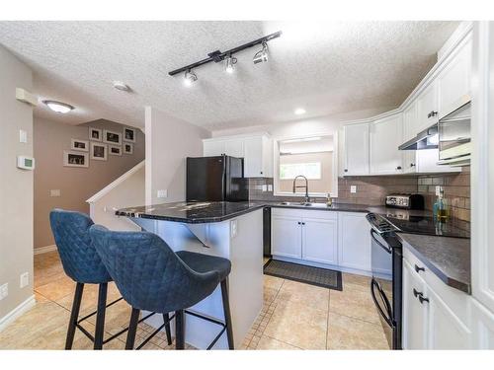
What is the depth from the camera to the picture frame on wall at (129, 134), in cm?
469.9
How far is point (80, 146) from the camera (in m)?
3.83
